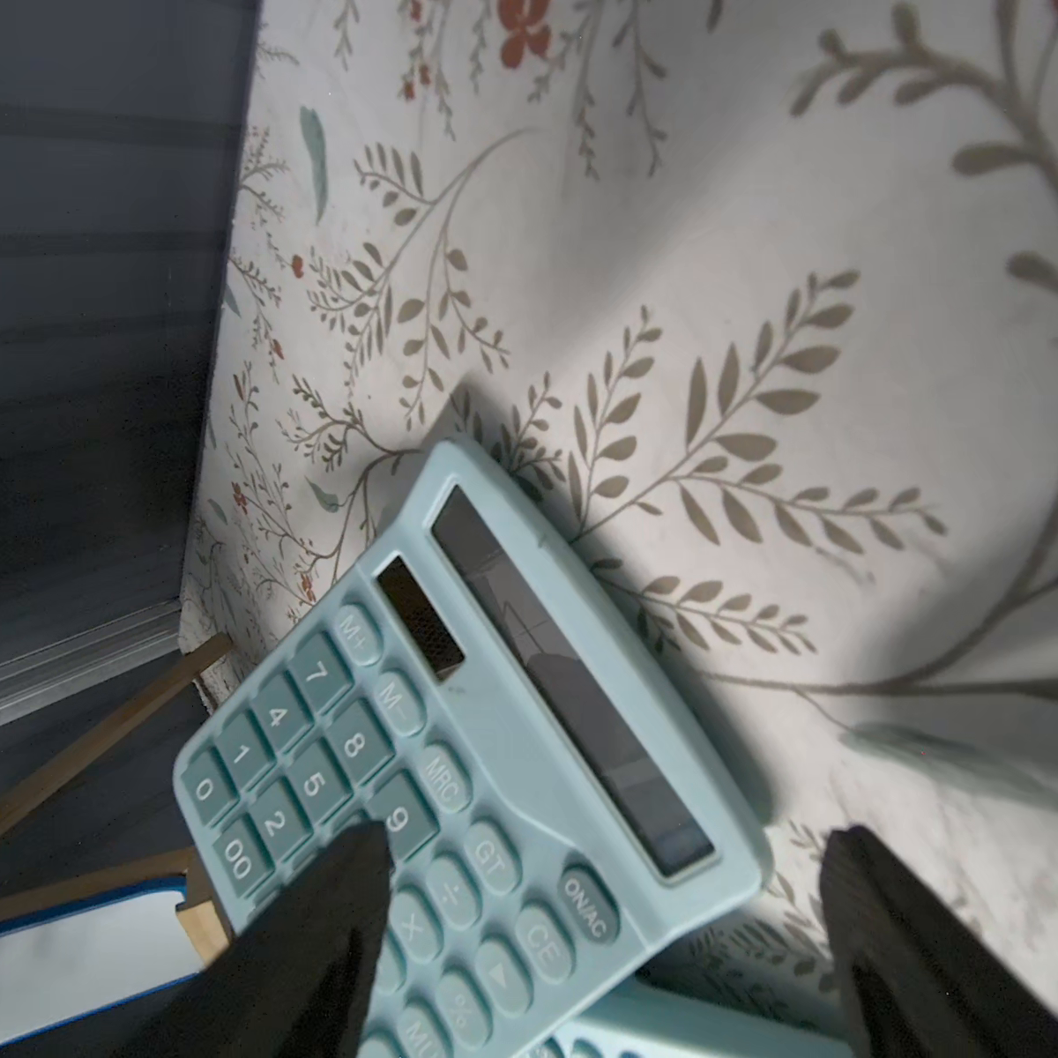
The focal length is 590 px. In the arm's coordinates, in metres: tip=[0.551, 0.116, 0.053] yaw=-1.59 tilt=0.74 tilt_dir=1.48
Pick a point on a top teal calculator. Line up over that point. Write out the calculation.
Top teal calculator: pixel (463, 703)
Where the gripper would land: (749, 719)
Error right in the picture ≈ -0.066 m
Error up in the picture ≈ -0.017 m, ignoring height (the point only appears above the landing spot because of the viewpoint)
Picture right, in the arm's axes = (cos(yaw), sin(yaw)) = (cos(-1.59), sin(-1.59)) = (-0.019, -1.000)
Picture up, in the arm's axes = (-sin(yaw), cos(yaw)) = (1.000, -0.019)
Move = error right · picture right + error up · picture up = -0.066 · (-0.019, -1.000) + (-0.017) · (1.000, -0.019) = (-0.016, 0.066) m
Target = tip + move = (0.551, 0.116) + (-0.016, 0.066) = (0.535, 0.182) m
Distance to move = √((-0.016)² + 0.066²) = 0.068 m
Lined up to begin with (within 0.02 m)? 0.068 ≥ 0.02, so no
